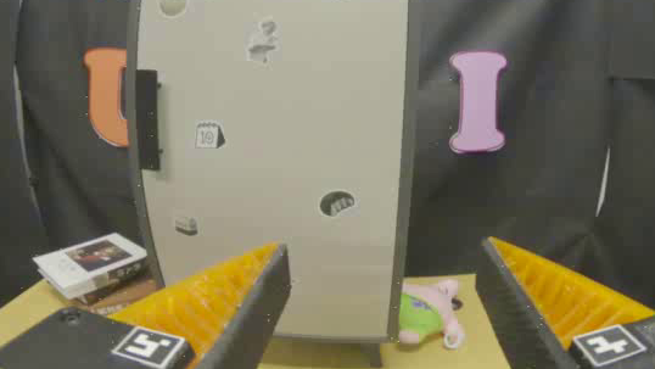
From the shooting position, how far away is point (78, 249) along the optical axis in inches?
25.95

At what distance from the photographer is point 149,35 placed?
354 mm

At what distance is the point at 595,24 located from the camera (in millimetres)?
723

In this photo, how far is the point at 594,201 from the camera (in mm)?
878

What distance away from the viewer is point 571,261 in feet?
3.093

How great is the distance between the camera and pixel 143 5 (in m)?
0.343

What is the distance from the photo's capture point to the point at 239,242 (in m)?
0.433

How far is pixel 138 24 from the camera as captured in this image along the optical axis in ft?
1.152
